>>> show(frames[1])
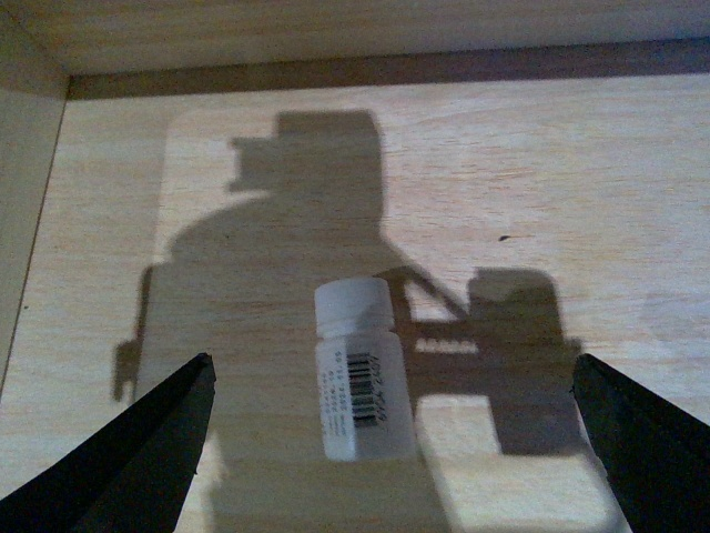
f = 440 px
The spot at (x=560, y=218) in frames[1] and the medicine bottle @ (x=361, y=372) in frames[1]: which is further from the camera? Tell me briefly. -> The spot at (x=560, y=218) in frames[1] is more distant.
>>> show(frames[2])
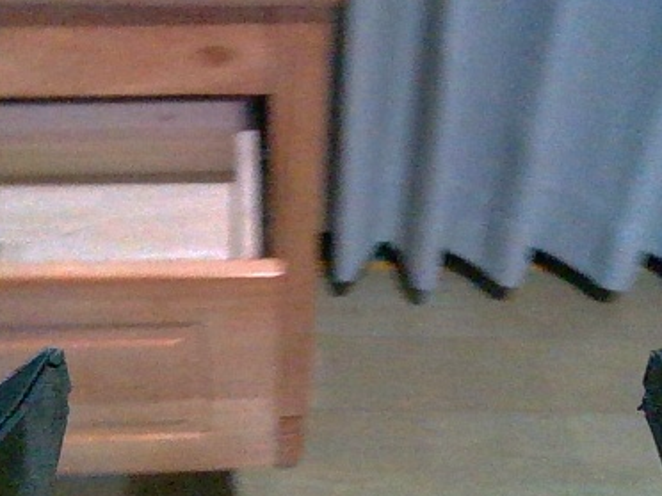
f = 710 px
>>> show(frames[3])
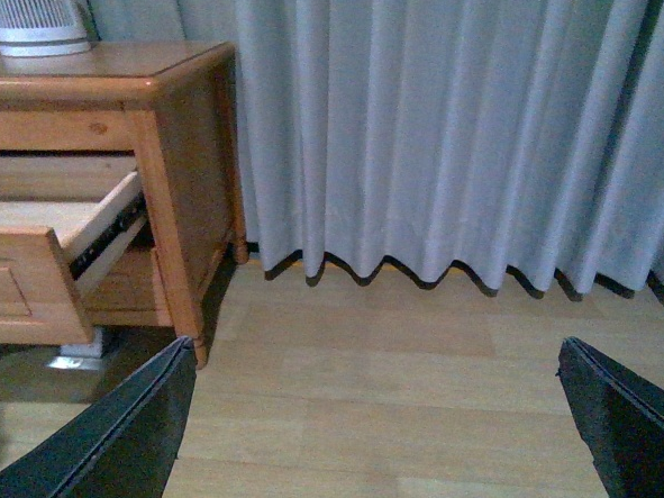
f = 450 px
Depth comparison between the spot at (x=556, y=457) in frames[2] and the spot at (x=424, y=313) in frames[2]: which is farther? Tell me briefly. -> Probably the spot at (x=424, y=313) in frames[2].
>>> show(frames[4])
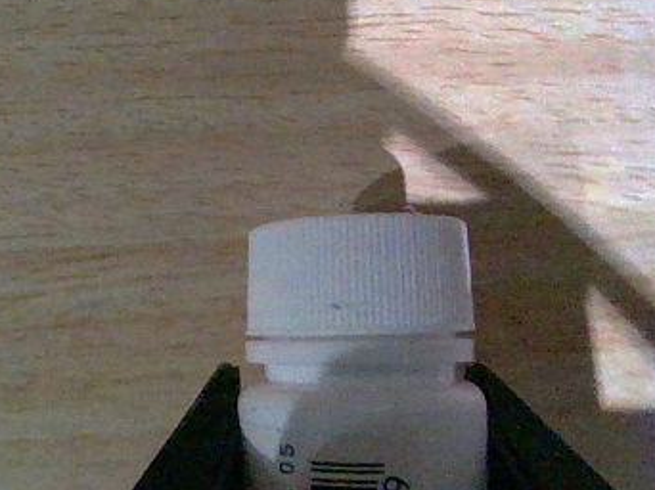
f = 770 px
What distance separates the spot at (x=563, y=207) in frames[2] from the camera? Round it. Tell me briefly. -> It's 101 cm away.
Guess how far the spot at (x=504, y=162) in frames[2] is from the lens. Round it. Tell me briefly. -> It's roughly 94 cm from the lens.
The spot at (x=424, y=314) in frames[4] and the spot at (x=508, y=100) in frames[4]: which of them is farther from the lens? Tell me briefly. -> It would be the spot at (x=508, y=100) in frames[4].
